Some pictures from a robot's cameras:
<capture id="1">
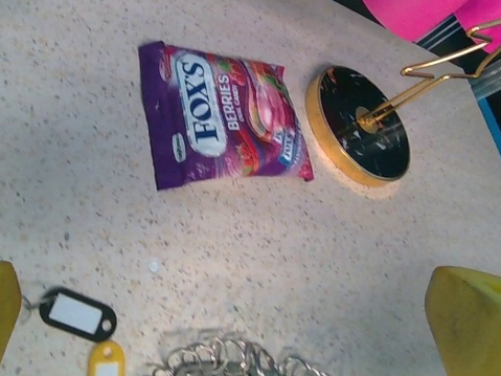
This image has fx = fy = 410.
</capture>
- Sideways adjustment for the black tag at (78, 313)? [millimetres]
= 88 to the left
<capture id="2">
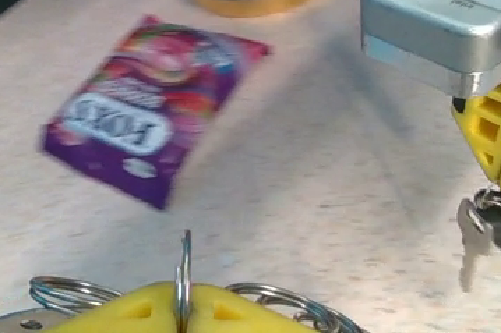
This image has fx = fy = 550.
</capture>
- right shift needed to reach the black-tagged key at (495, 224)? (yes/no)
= yes
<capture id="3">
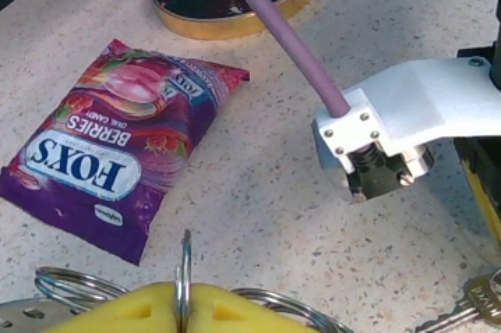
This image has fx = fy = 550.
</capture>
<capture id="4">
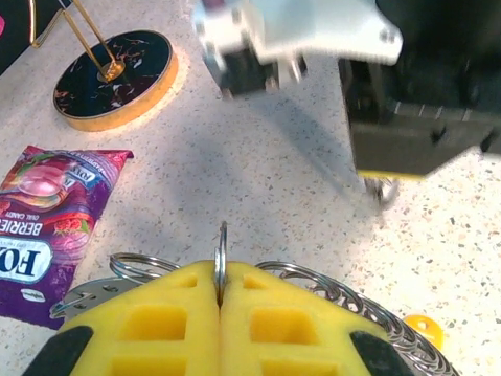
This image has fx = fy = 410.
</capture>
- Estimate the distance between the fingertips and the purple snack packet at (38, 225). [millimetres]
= 298
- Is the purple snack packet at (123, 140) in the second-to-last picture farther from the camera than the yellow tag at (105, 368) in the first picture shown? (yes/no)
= yes
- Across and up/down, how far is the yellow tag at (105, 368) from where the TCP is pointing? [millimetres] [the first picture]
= 69 to the left, then 162 down
